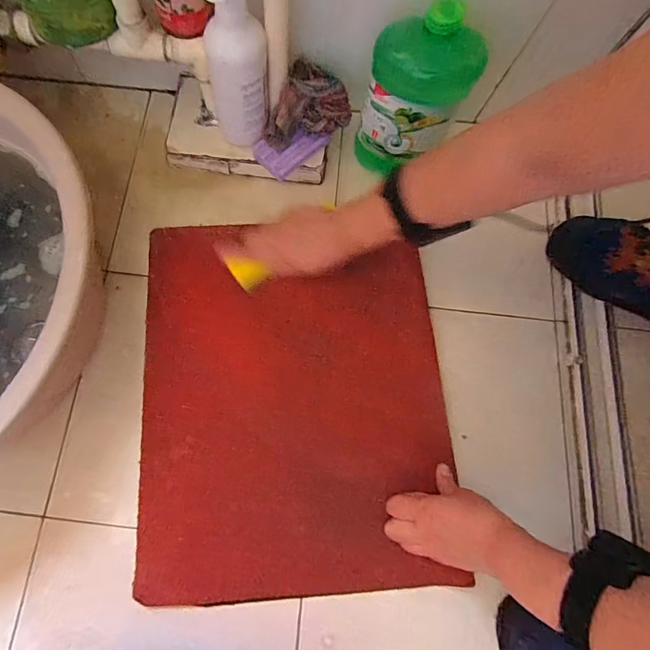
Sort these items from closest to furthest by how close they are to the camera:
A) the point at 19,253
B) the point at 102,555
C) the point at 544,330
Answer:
the point at 19,253 < the point at 102,555 < the point at 544,330

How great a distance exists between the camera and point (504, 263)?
1.848 ft

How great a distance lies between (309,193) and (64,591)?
0.570 m

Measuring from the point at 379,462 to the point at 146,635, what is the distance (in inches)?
12.40

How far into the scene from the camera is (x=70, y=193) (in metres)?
0.361

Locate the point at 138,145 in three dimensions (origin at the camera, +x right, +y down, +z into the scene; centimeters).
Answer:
(-28.0, -27.0, 54.2)

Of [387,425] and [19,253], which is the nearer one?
[19,253]

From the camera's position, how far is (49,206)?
40.5 centimetres

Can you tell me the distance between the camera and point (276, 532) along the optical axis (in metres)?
0.457

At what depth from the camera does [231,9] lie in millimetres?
340

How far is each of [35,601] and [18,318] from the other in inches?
12.03

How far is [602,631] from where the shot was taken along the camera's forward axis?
283mm

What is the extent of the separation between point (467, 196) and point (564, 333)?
11.94 inches

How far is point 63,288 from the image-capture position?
354 mm

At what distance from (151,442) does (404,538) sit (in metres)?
0.304

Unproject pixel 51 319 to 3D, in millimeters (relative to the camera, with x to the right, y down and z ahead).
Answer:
(-261, -6, 346)

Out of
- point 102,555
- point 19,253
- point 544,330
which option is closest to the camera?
point 19,253

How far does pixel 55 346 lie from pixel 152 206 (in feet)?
0.883

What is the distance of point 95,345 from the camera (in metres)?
0.475

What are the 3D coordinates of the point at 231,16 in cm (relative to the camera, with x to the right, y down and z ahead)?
(-8.9, -29.2, 34.4)

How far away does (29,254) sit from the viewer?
0.394 meters

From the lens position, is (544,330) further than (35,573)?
Yes
